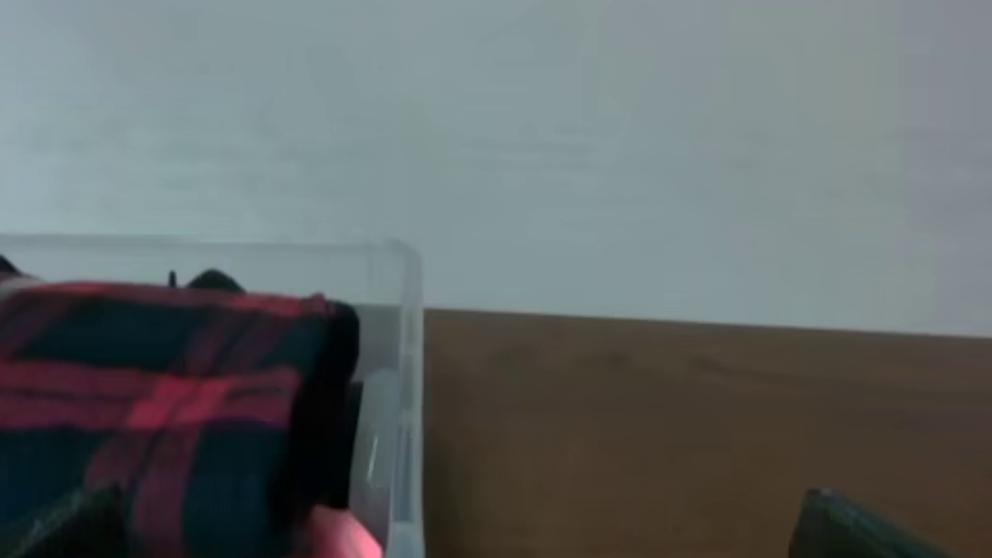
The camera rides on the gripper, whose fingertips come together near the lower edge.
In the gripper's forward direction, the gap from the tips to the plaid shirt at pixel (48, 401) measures 9.8 cm.
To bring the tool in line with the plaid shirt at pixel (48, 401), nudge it left.
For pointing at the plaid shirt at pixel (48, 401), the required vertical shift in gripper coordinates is down.
